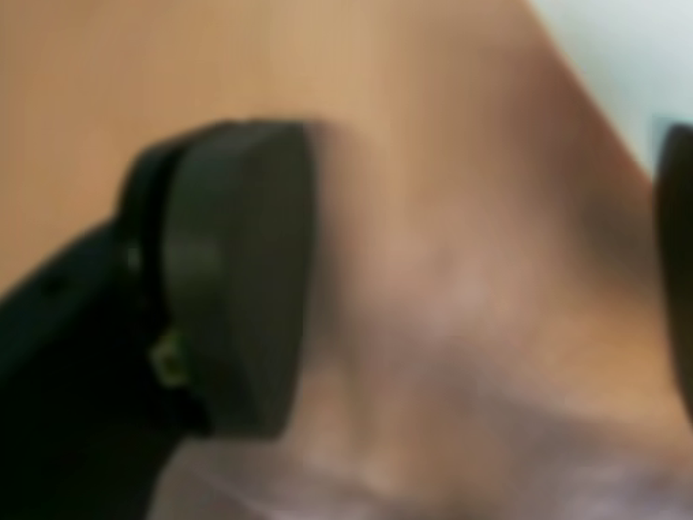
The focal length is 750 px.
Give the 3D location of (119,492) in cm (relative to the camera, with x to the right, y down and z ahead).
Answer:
(-2.3, 2.4, 8.7)

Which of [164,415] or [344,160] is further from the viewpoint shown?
[344,160]

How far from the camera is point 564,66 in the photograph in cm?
12.8

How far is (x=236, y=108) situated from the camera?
0.479 ft

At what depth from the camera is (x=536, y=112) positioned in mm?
129

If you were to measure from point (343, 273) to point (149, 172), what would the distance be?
55mm

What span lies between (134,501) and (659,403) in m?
0.079

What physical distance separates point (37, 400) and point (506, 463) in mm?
77

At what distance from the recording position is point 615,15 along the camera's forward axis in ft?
0.415

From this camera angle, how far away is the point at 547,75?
12.9 centimetres

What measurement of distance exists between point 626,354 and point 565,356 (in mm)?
10

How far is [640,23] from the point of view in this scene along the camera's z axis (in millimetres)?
125

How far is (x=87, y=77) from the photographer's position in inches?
6.16

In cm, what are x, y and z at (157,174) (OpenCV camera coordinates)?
(-2.0, -1.0, 8.8)

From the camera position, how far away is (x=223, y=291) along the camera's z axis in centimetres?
8.3

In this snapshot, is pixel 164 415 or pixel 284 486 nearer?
pixel 164 415

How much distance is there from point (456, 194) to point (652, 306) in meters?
0.039

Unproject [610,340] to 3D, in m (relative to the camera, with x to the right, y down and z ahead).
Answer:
(0.044, 0.014, 0.121)

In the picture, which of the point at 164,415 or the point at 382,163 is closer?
the point at 164,415

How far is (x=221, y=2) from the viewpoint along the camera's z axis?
0.150m

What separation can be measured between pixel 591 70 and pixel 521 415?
0.202 ft
